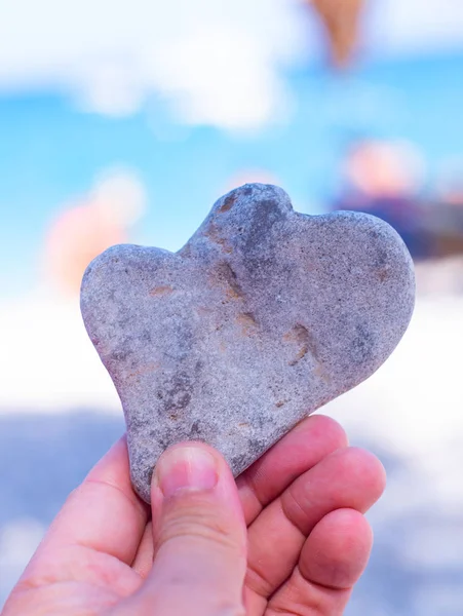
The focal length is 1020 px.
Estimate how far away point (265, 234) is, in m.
0.254
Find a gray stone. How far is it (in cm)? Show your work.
Position in the image: (244, 322)
Opposite edges: (112, 378), (408, 255)
Apparent span = sqrt((408 - 112)**2 + (378 - 255)**2) = 321 px
Physical span ~ 8.0 cm
Distance from the camera = focal length * physical span / apparent span = 1020 * 8.0 / 321 = 25.4 cm
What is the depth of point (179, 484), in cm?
23.6
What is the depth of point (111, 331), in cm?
25.0
